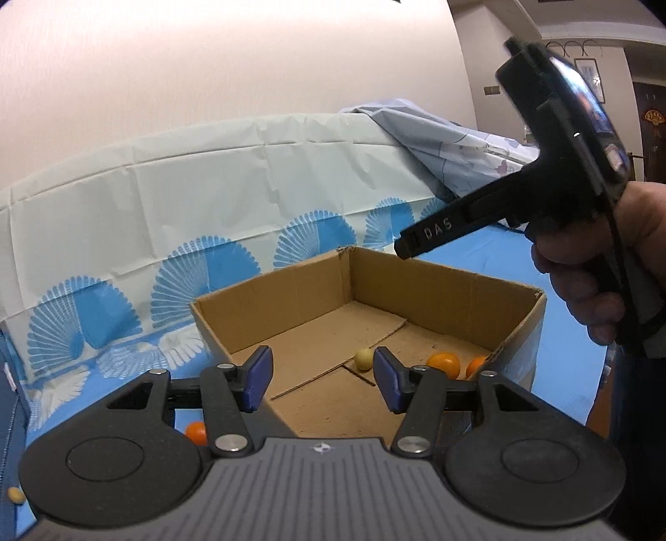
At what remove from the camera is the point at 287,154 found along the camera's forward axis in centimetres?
76.4

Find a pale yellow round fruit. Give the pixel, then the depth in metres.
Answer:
[364,359], 0.376 metres

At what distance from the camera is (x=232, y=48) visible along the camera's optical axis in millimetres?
750

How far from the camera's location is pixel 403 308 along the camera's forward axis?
0.473 metres

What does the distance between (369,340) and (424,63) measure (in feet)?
5.273

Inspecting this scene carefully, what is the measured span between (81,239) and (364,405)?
1.947ft

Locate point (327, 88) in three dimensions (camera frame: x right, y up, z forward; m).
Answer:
(0.010, 0.693, 0.983)

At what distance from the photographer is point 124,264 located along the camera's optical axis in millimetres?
533

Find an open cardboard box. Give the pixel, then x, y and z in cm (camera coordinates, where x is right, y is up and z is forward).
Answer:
[267, 287], at (-8.7, -1.4, 46.4)

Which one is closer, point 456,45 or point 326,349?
point 326,349

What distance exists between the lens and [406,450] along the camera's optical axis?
0.190 feet

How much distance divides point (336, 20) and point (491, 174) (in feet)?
2.904

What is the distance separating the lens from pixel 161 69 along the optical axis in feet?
2.090

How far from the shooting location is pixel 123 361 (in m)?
0.498

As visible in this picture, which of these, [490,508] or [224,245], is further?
[224,245]

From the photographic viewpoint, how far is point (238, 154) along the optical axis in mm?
687

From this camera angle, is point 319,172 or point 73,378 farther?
point 319,172

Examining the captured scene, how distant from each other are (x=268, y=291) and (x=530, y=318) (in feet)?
1.178

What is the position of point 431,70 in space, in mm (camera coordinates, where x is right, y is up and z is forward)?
(595, 1153, 1363)

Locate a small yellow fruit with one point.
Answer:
[16,494]
